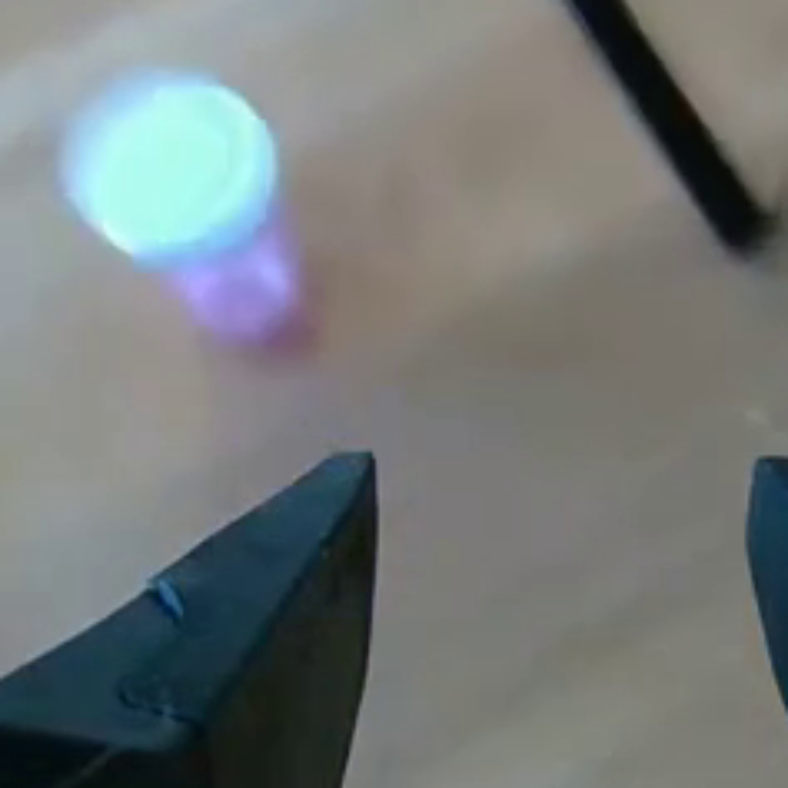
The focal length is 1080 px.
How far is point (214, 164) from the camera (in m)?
0.146
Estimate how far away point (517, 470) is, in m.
0.197
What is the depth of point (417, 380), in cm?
20.1
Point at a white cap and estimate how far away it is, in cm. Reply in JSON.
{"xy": [171, 151], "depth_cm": 14.7}
